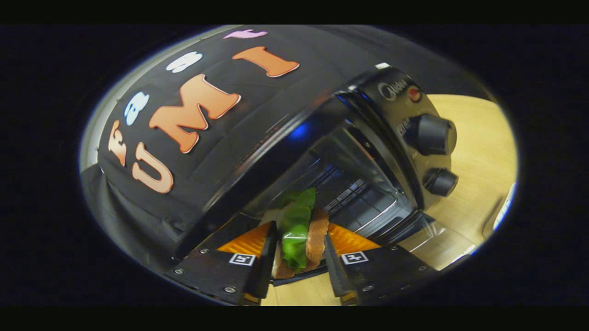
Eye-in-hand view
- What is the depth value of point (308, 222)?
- roughly 0.119 m
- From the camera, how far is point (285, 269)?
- roughly 0.101 m
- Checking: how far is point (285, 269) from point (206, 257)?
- roughly 0.068 m
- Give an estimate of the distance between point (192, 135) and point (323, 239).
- roughly 0.642 m
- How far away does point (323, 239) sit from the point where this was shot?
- roughly 0.108 m
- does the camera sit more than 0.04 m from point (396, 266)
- yes
